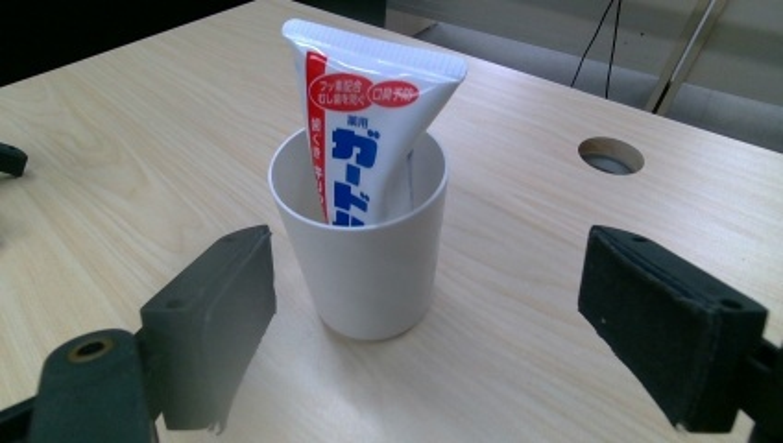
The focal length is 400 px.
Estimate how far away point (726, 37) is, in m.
1.065
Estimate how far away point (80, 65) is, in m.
0.469
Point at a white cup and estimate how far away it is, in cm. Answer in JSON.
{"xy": [368, 263], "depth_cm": 15.9}
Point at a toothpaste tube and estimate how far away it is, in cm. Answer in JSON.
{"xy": [379, 85], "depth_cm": 12.1}
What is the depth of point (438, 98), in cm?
11.8
